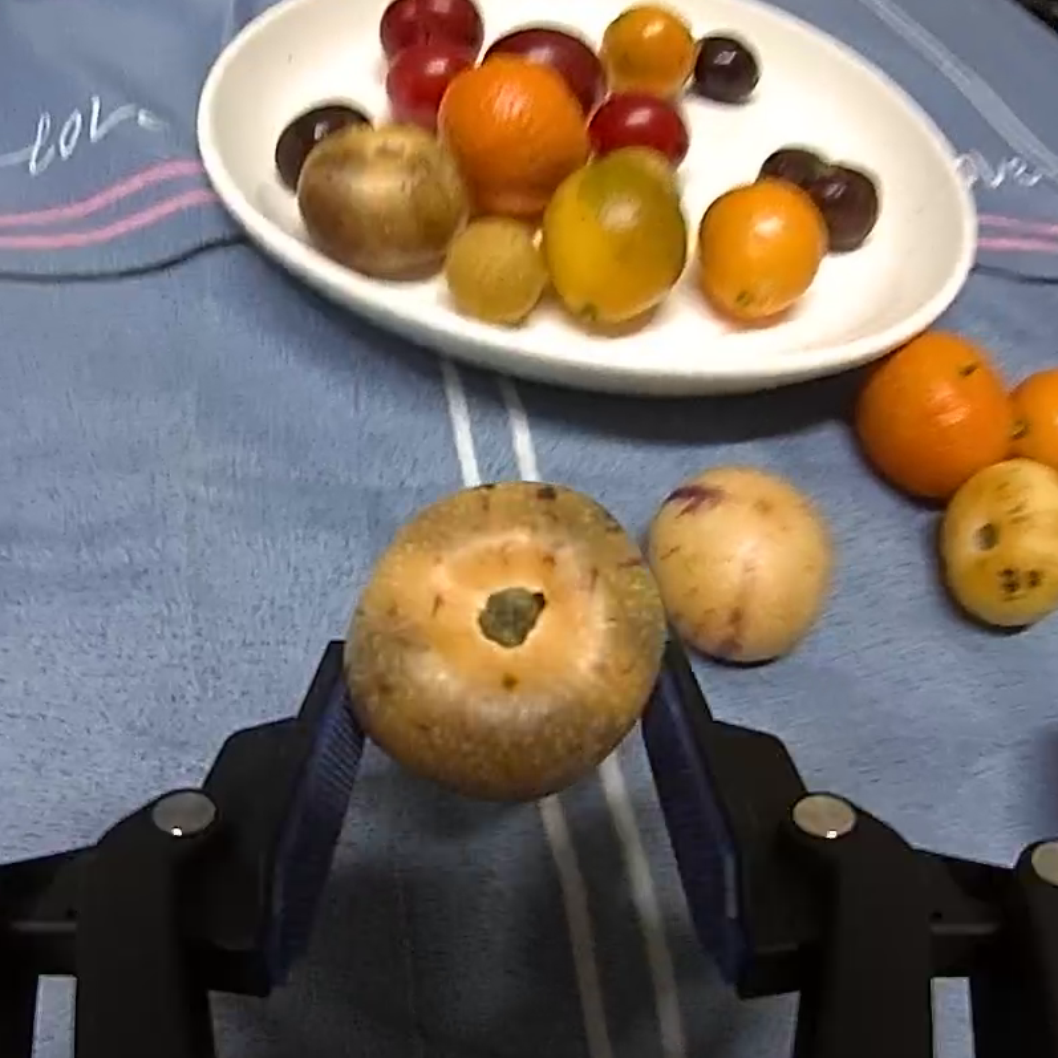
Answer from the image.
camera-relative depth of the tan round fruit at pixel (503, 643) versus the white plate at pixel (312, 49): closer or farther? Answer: closer
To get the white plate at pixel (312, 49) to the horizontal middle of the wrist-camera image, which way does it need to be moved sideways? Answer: right
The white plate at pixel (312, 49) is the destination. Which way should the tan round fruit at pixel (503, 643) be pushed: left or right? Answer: left
